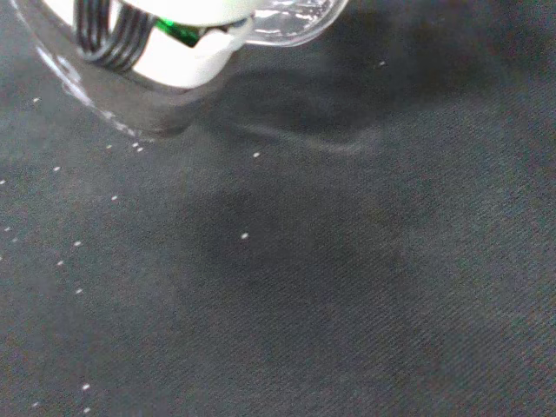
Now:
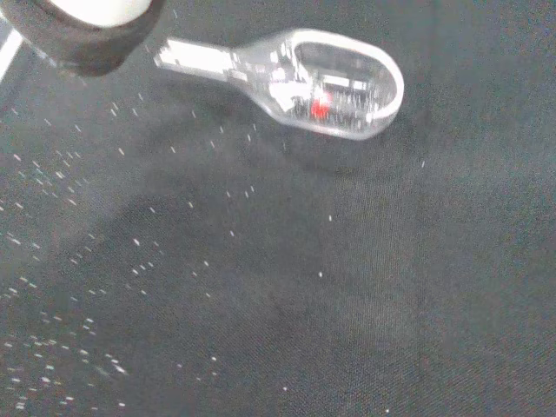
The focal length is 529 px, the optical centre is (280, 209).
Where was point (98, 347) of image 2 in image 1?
out of view
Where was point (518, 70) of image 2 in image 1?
out of view
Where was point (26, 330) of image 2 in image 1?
out of view
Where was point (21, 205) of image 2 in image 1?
out of view
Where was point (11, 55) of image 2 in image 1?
out of view
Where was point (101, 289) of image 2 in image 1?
out of view
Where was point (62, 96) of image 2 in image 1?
out of view
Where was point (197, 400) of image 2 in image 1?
out of view
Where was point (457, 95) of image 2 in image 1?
out of view
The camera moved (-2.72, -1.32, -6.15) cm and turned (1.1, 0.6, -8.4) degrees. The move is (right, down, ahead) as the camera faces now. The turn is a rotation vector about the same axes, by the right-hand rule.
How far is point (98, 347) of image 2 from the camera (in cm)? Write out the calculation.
In image 1: out of view, so can't triangulate
Estimated depth: about 19.3 cm
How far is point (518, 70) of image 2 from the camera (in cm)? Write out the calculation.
In image 1: out of view, so can't triangulate
Estimated depth: about 24.0 cm
